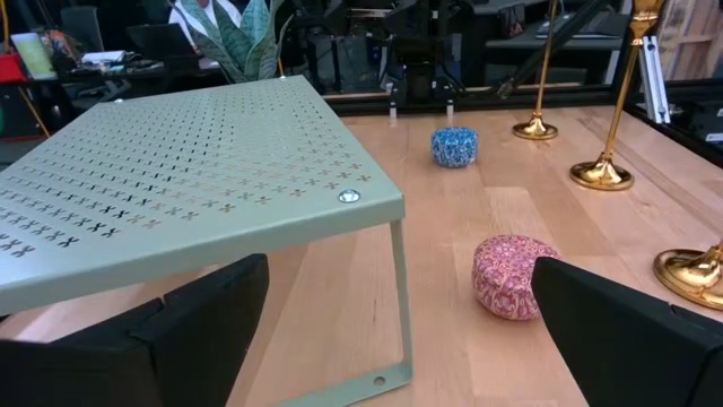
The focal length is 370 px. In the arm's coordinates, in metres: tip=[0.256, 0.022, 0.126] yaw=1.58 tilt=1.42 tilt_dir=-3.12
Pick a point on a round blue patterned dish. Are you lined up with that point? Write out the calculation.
Round blue patterned dish: at (453, 139)
Spot straight below the gripper: below the image
Error right in the image ≈ 0.101 m
Error up in the image ≈ 0.384 m
Image right, in the arm's axes = (cos(yaw), sin(yaw)) = (cos(1.58), sin(1.58)) = (-0.009, 1.000)
Image up, in the arm's axes = (-sin(yaw), cos(yaw)) = (-1.000, -0.009)
Move = error right × image right + error up × image up = 0.101 × (-0.009, 1.000) + 0.384 × (-1.000, -0.009) = (-0.385, 0.098) m
Target = tip + move = (0.256, 0.022) + (-0.385, 0.098) = (-0.129, 0.120) m
Distance to move = √((-0.385)² + 0.098²) = 0.397 m
Lined up (within 0.02 m)? 0.397 ≥ 0.02, so no
